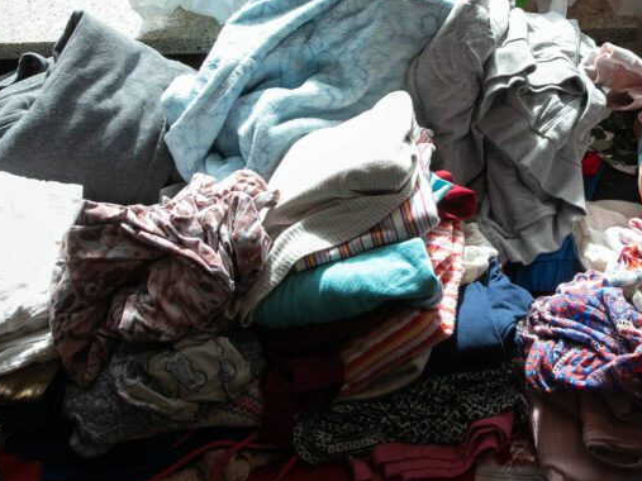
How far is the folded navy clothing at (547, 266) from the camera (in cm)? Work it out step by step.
Edges: (509, 279), (576, 247)
Actual size ≈ 10.1 cm
Apparent size = √((576 − 509)² + (279 − 247)²) = 74 px
Focal length ≈ 880 px
Depth = focal length × actual size / apparent size = 880 × 10.1 / 74 = 120.1 cm
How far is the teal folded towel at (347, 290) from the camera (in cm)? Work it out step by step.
Edges: (254, 313), (440, 283)
Actual size ≈ 21.0 cm
Apparent size = √((440 − 254)² + (313 − 283)²) = 188 px
Depth = focal length × actual size / apparent size = 880 × 21.0 / 188 = 98.3 cm
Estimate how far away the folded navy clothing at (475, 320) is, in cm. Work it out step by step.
Edges: (495, 262), (444, 375)
Actual size ≈ 14.5 cm
Apparent size = √((495 − 444)² + (375 − 262)²) = 124 px
Depth = focal length × actual size / apparent size = 880 × 14.5 / 124 = 102.9 cm
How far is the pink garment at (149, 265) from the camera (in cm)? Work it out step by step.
Edges: (53, 279), (258, 279)
Actual size ≈ 22.4 cm
Apparent size = 258 − 53 = 205 px
Depth = focal length × actual size / apparent size = 880 × 22.4 / 205 = 96.2 cm
